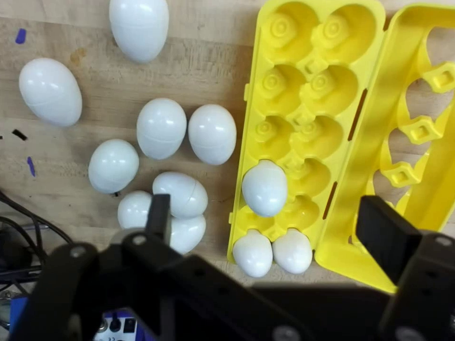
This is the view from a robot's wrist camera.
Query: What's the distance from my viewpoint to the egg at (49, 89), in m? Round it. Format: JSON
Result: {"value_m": 0.28}
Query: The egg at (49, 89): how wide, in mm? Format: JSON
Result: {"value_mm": 44}
